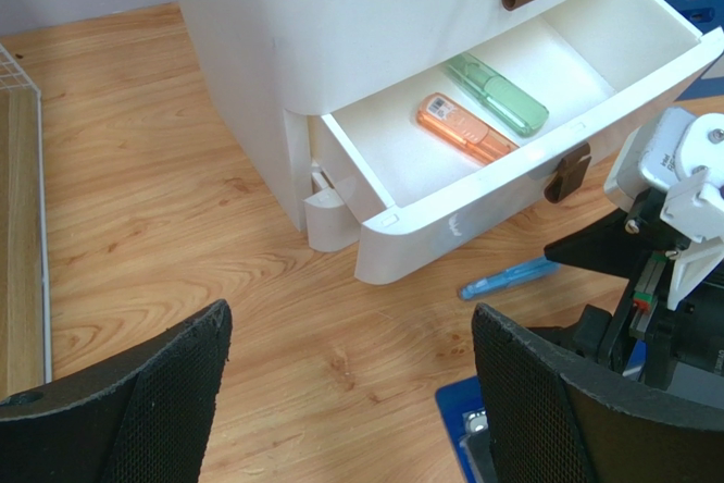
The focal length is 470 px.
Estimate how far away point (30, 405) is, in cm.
7.1
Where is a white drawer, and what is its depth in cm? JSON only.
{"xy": [604, 56], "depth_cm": 34.6}
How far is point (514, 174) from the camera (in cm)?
24.2
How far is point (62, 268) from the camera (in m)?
0.370
